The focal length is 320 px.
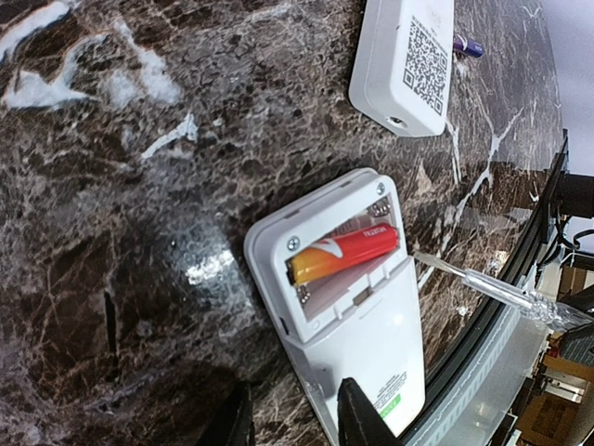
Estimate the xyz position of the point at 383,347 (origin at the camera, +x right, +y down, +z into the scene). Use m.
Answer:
(0.035, 0.045, 0.107)

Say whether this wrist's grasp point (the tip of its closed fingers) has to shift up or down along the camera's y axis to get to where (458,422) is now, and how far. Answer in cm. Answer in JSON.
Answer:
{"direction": "down", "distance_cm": 14.3}

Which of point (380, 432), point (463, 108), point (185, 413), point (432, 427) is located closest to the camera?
point (380, 432)

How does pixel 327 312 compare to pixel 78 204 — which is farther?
pixel 327 312

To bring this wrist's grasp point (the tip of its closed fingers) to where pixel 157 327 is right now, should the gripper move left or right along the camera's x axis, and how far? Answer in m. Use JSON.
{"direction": "left", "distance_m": 0.038}

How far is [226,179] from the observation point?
0.083m

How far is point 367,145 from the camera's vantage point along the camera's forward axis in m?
0.111

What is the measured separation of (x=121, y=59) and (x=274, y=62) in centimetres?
4.3

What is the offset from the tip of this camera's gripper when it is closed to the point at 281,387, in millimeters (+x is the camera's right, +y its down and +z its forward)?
(-5, 5, 13)

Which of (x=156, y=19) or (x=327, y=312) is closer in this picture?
(x=156, y=19)

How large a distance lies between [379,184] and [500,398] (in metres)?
0.501

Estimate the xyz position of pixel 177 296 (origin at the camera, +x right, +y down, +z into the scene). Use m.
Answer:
(-0.029, 0.019, 0.080)

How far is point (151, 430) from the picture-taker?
79 millimetres

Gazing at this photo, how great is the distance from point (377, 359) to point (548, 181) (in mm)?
397

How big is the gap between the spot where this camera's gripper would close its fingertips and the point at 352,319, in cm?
3.0

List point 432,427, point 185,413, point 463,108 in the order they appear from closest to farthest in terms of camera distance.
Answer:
point 185,413
point 463,108
point 432,427

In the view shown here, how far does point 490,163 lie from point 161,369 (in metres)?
0.218

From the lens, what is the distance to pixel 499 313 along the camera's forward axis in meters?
0.243

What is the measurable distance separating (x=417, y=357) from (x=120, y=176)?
132 mm

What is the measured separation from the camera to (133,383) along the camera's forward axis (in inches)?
2.93

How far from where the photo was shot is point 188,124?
7.4 centimetres

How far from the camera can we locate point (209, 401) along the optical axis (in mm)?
89

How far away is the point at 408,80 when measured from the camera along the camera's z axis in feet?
0.288

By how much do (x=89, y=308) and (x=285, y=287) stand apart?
0.166 ft

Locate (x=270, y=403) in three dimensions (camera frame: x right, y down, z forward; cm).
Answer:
(-0.7, 6.5, 10.4)

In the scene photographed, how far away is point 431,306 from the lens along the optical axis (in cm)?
15.8
